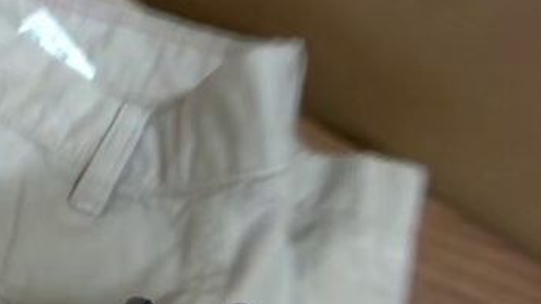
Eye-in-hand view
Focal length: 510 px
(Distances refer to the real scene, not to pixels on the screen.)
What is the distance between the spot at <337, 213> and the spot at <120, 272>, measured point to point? 9.1 cm
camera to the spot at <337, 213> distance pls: 21.4 cm
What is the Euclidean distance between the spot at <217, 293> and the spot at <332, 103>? 12.4 cm
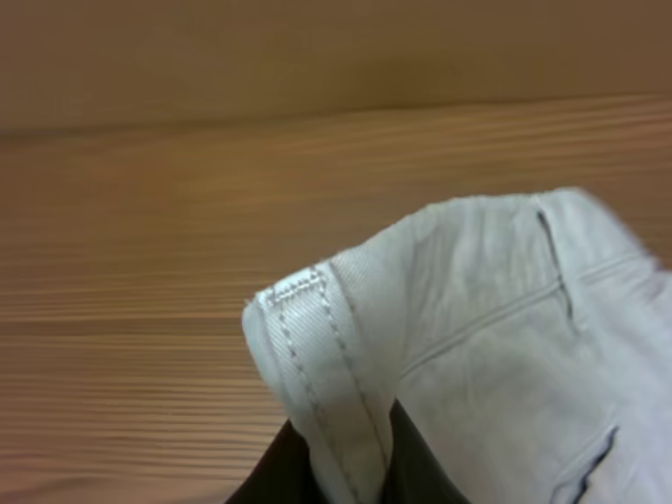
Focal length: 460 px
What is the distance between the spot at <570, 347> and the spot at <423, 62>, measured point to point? 20.2 cm
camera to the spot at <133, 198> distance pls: 33.9 cm
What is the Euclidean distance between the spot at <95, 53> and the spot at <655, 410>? 39.9 cm
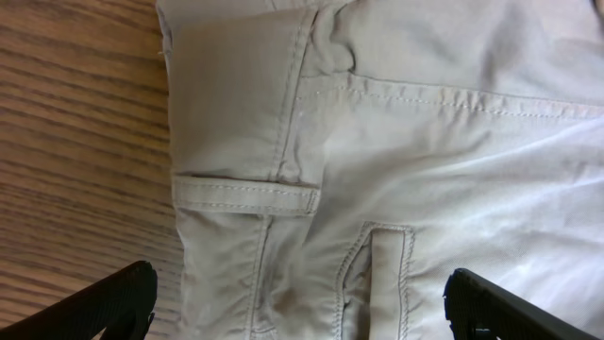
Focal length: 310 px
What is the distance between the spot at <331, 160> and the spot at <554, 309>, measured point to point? 15.9 cm
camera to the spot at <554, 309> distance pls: 17.4 cm
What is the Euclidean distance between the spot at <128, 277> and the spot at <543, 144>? 18.5 cm
